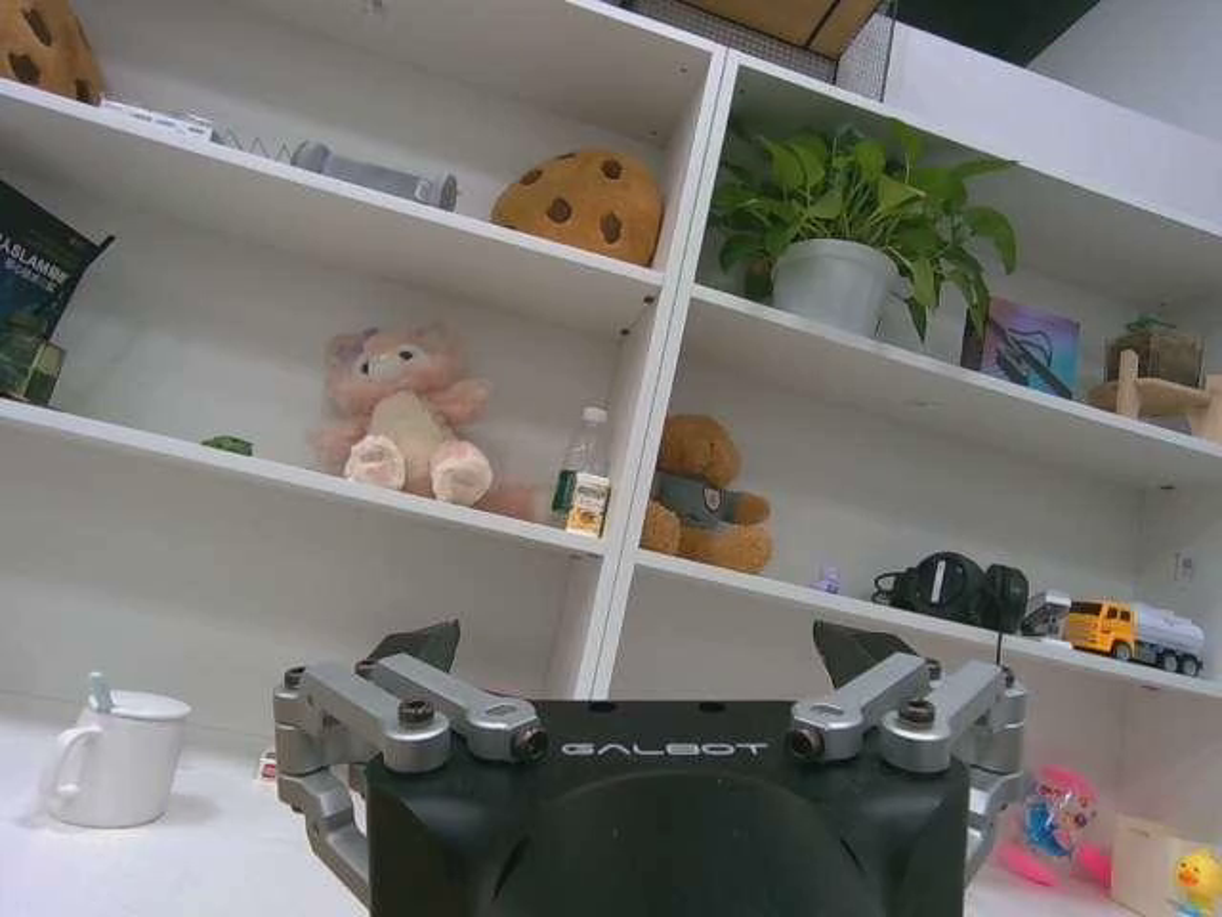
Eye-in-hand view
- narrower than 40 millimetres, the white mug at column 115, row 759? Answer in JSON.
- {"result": false}
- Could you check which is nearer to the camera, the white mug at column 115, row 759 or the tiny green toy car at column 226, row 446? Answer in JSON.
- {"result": "white mug"}
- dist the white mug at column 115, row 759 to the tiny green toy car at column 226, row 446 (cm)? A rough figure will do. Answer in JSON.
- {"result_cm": 37}
